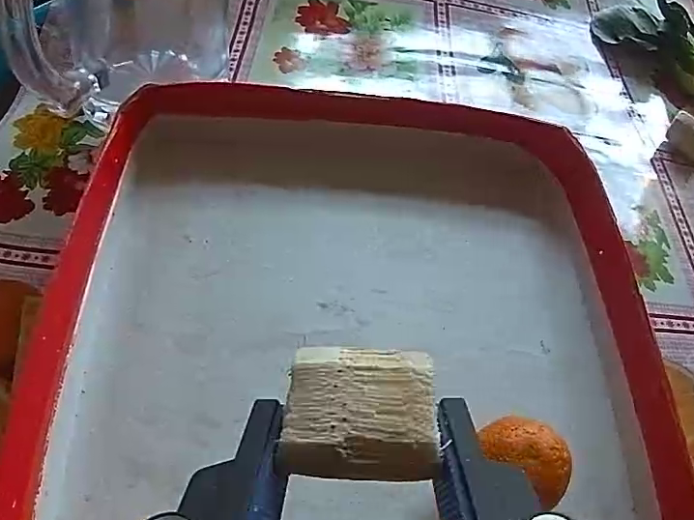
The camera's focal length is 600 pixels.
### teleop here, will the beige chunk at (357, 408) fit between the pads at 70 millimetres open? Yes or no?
yes

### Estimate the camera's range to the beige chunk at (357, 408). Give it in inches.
4.2 inches, roughly.

